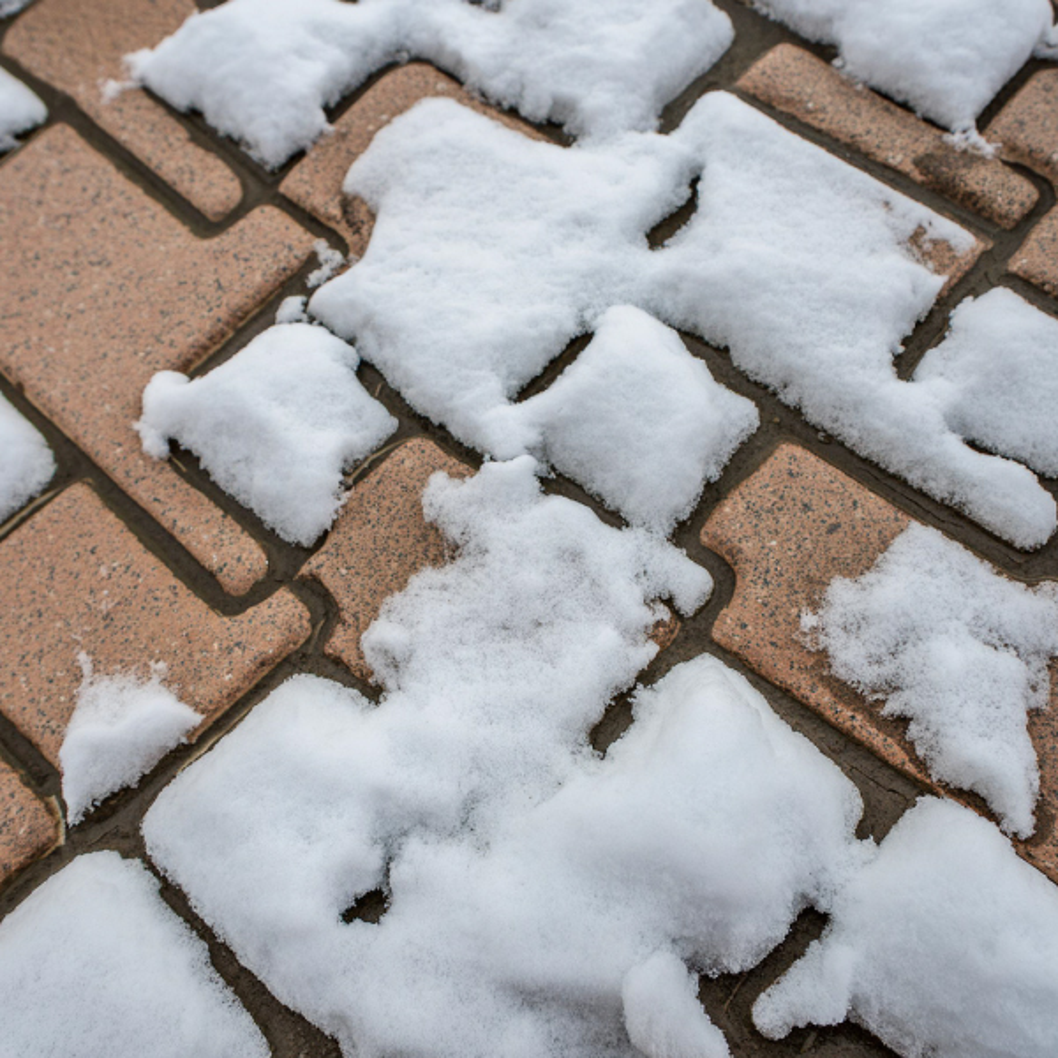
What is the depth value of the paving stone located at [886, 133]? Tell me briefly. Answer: The paving stone located at [886, 133] sits about 62.5 cm away.
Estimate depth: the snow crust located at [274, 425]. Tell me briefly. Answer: Approximately 57.7 cm.
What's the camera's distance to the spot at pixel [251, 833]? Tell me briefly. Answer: I'd estimate 51.7 cm.
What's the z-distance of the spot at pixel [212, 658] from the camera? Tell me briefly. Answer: The spot at pixel [212, 658] sits about 55.3 cm away.
